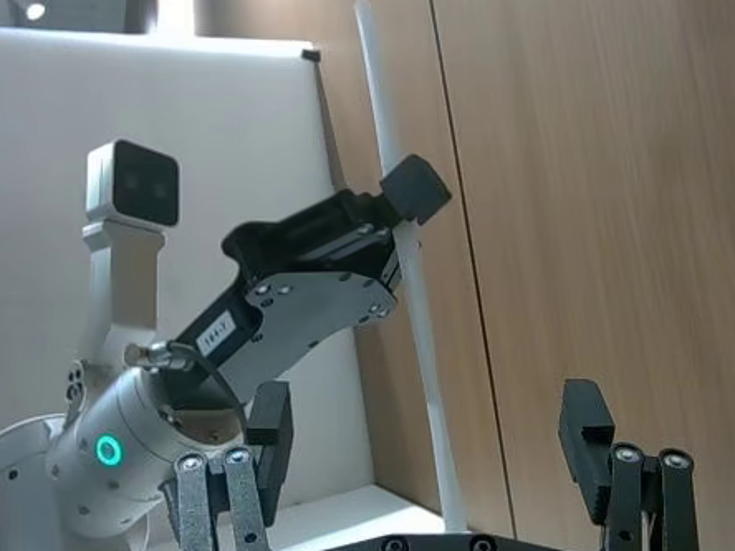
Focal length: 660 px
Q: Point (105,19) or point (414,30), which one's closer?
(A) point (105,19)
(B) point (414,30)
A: B
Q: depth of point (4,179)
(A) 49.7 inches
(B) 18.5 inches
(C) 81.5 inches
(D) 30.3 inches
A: D
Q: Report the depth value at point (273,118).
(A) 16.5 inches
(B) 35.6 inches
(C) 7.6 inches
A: B
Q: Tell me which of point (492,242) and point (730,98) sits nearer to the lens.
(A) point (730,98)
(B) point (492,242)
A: A
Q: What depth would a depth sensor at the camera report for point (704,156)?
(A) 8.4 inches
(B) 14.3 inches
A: B
